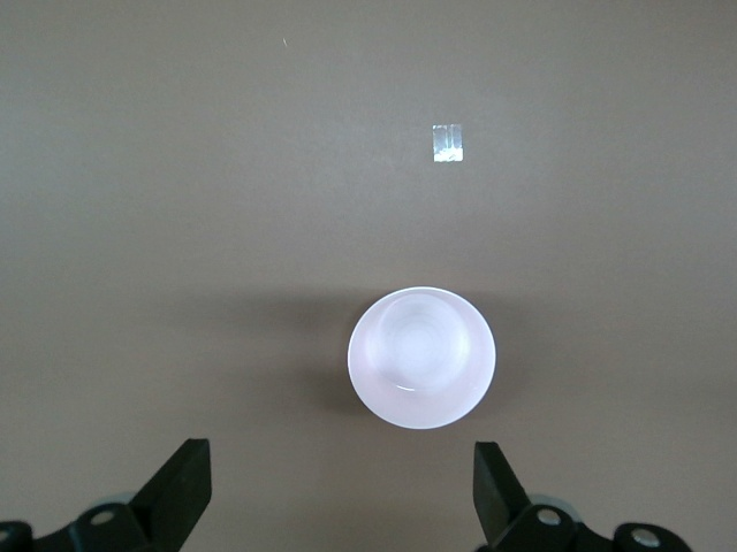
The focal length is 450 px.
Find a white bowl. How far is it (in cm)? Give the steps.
Pixel: (420, 350)
Edge pixels: (370, 408), (472, 306)
Size in the image = √((472 − 370)² + (408 − 306)²) = 144 px
Physical size ≈ 12.1 cm
Depth = focal length × physical size / size in the image = 450 × 12.1 / 144 = 37.8 cm
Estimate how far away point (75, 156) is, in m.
0.386
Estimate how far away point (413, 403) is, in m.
0.392
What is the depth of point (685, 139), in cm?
37.6
